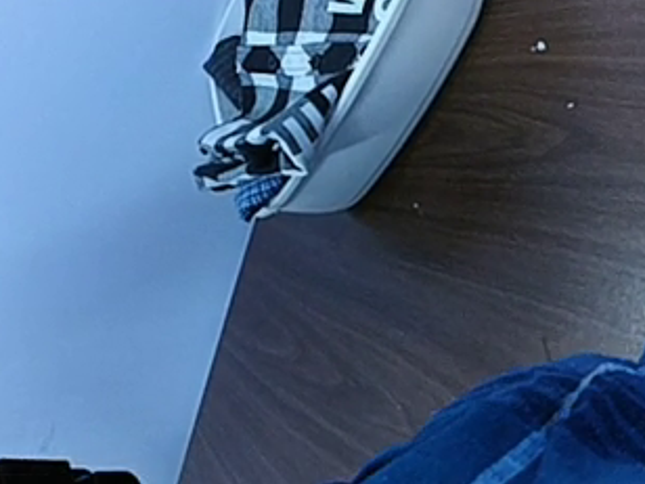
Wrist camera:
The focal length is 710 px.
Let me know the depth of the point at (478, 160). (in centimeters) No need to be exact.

45 centimeters

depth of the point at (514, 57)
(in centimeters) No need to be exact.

44 centimeters

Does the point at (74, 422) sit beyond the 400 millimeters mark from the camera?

yes

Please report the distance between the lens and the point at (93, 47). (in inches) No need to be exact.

28 inches

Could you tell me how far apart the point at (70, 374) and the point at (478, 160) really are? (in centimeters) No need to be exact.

52 centimeters

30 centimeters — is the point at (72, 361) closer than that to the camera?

no

